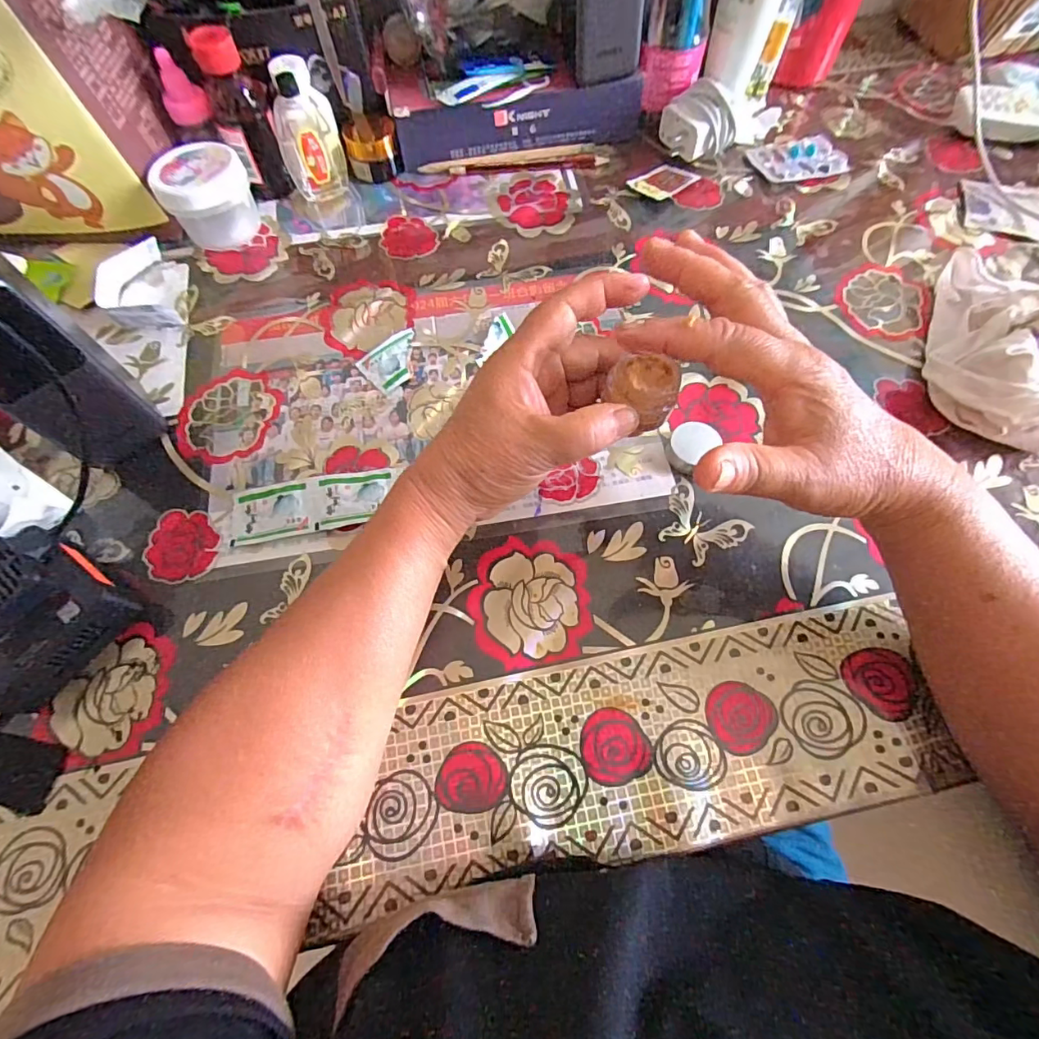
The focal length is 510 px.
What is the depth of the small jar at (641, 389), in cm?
23.6
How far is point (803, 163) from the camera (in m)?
0.459
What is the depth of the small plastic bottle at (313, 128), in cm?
41.8
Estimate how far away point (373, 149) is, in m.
0.442
